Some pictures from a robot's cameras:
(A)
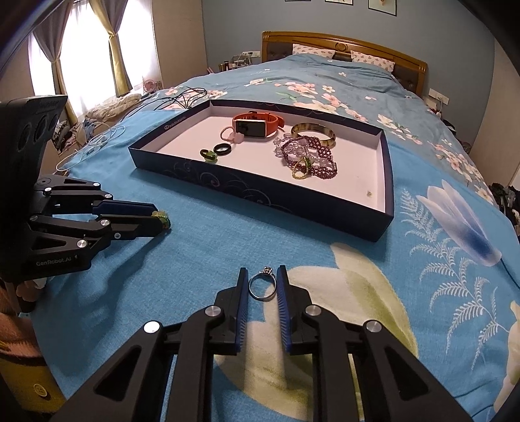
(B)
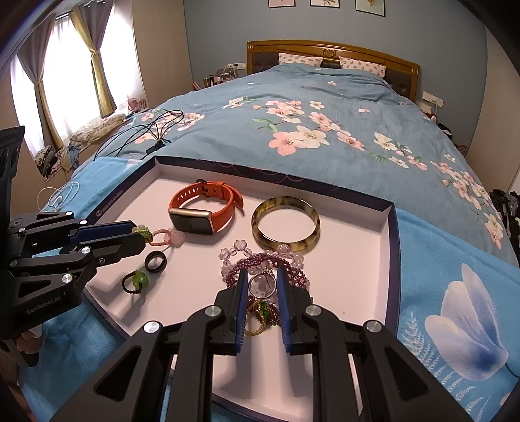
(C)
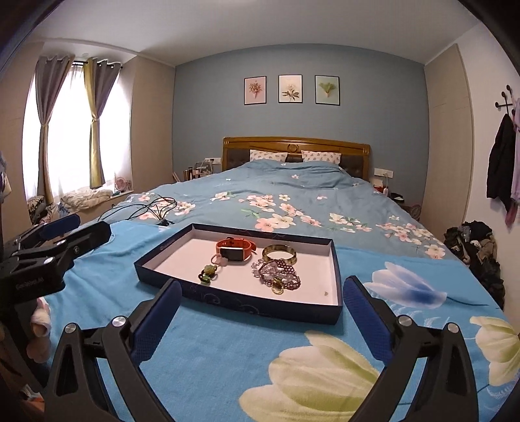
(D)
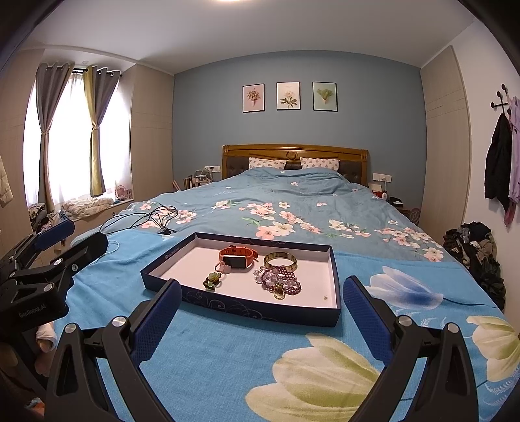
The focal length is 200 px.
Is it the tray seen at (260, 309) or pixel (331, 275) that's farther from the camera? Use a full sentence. Of the tray seen at (260, 309) and pixel (331, 275), the one with the larger depth is pixel (331, 275).
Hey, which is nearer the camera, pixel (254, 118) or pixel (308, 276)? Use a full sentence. The nearer to the camera, of pixel (254, 118) and pixel (308, 276), is pixel (308, 276).
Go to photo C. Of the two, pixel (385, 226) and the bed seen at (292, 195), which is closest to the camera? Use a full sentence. Comparing pixel (385, 226) and the bed seen at (292, 195), the smaller distance from the camera belongs to pixel (385, 226).
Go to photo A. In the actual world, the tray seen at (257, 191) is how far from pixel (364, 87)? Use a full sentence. The segment joining the tray seen at (257, 191) and pixel (364, 87) has a length of 1.438 metres.
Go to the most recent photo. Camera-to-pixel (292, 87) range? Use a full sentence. The distance between the camera and pixel (292, 87) comes out to 2.007 metres.
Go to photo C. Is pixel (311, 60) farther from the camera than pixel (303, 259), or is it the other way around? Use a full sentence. Comparing pixel (311, 60) with pixel (303, 259), the object at greater depth is pixel (311, 60).
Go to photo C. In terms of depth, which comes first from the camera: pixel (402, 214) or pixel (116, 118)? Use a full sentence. Between pixel (402, 214) and pixel (116, 118), the lens is nearest to pixel (402, 214).
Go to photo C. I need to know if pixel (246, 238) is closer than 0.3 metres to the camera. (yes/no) No.
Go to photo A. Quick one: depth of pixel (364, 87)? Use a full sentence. Pixel (364, 87) lies at roughly 0.999 metres from the camera.
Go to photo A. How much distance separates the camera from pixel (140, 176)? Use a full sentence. Pixel (140, 176) is at a depth of 0.212 metres.
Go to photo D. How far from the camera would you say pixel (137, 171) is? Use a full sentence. Measured from the camera, pixel (137, 171) is 2.186 metres away.
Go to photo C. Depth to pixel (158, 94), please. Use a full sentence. The depth of pixel (158, 94) is 2.123 metres.
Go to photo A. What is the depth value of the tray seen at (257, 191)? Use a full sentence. The camera depth at the tray seen at (257, 191) is 0.162 metres.
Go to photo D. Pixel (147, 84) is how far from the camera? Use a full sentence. Pixel (147, 84) is at a depth of 1.905 metres.
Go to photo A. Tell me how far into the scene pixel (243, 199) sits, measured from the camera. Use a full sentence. From the lens, pixel (243, 199) is about 0.177 metres away.
